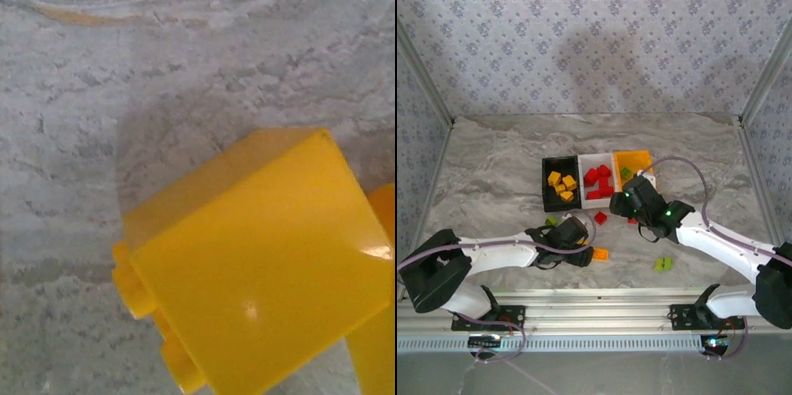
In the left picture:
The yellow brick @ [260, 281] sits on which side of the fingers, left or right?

right

